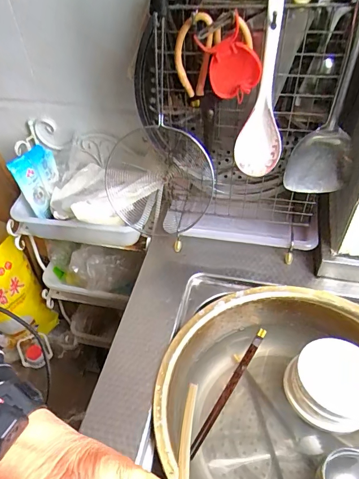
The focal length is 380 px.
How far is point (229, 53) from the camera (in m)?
0.463
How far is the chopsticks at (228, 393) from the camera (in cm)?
59.3
